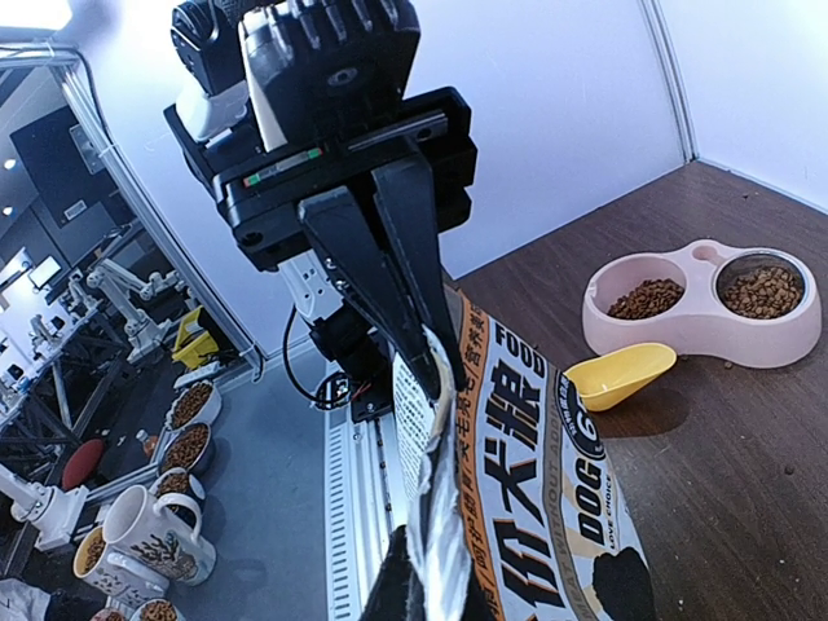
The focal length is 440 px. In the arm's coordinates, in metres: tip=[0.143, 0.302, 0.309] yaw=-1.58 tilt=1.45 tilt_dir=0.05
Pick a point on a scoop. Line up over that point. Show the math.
Scoop: at (604, 381)
Where the gripper would land: below the image
Offset right in the image: about 0.093 m
Offset up in the image: about 0.270 m
Image right, in the arm's axes = (cos(yaw), sin(yaw)) = (cos(-1.58), sin(-1.58)) = (-0.009, -1.000)
Image up, in the arm's axes = (-sin(yaw), cos(yaw)) = (1.000, -0.009)
Move = offset right * image right + offset up * image up = 0.093 * (-0.009, -1.000) + 0.270 * (1.000, -0.009) = (0.269, -0.095) m
Target = tip + move = (0.143, 0.302) + (0.269, -0.095) = (0.412, 0.207) m
Distance to move = sqrt(0.269^2 + (-0.095)^2) = 0.285 m
Lined up to begin with (within 0.02 m)? 0.285 >= 0.02, so no
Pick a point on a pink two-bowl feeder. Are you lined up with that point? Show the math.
Pink two-bowl feeder: at (700, 326)
Where the gripper would land: below the image
Offset right in the image: about 0.217 m
Offset up in the image: about 0.288 m
Image right, in the arm's axes = (cos(yaw), sin(yaw)) = (cos(-1.58), sin(-1.58)) = (-0.009, -1.000)
Image up, in the arm's axes = (-sin(yaw), cos(yaw)) = (1.000, -0.009)
Move = offset right * image right + offset up * image up = 0.217 * (-0.009, -1.000) + 0.288 * (1.000, -0.009) = (0.286, -0.220) m
Target = tip + move = (0.143, 0.302) + (0.286, -0.220) = (0.429, 0.082) m
Distance to move = sqrt(0.286^2 + (-0.220)^2) = 0.361 m
Lined up (within 0.02 m)? 0.361 >= 0.02, so no
